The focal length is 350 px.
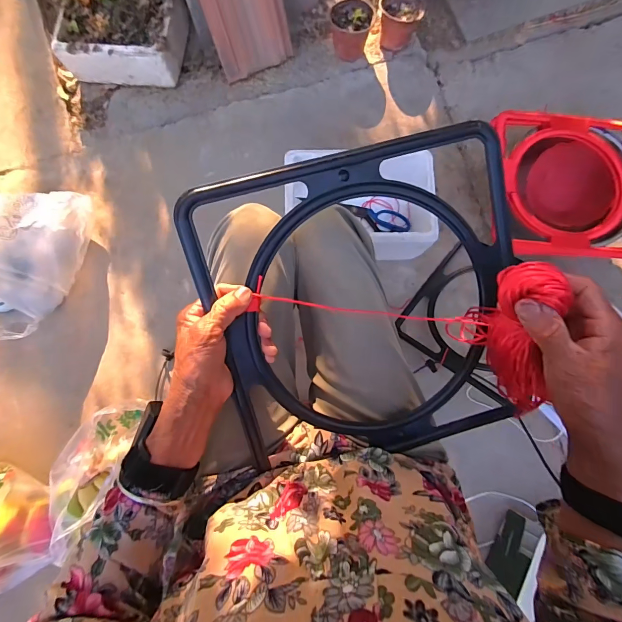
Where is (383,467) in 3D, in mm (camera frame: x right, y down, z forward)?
(77, 167, 378)

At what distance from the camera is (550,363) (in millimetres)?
280

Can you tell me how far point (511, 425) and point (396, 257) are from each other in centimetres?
46.0

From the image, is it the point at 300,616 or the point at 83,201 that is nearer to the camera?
the point at 300,616

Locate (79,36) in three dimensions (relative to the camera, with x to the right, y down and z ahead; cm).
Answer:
(-61.7, -72.9, 94.5)

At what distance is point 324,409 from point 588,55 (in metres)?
1.337

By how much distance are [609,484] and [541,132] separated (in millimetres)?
837

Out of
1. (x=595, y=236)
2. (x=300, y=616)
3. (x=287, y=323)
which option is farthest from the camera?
(x=595, y=236)

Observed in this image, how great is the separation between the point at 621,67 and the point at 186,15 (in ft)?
4.167

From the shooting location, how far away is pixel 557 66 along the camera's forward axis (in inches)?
41.16

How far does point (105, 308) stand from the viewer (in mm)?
906

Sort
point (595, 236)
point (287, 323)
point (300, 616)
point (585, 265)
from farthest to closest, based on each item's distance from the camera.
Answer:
1. point (585, 265)
2. point (595, 236)
3. point (287, 323)
4. point (300, 616)

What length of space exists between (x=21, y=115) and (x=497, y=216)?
1.261 meters

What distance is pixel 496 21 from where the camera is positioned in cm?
111.5

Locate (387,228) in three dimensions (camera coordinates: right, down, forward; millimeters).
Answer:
(198, -212, 916)

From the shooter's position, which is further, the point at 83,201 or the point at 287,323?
the point at 83,201

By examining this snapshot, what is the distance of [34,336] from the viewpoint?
88.0 centimetres

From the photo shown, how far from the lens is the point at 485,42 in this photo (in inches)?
41.77

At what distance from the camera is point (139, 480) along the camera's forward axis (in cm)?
30.9

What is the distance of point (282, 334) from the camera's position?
443mm

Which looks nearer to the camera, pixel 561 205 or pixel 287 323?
pixel 287 323

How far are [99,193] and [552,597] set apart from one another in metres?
1.156

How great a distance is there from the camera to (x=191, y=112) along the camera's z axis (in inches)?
38.76
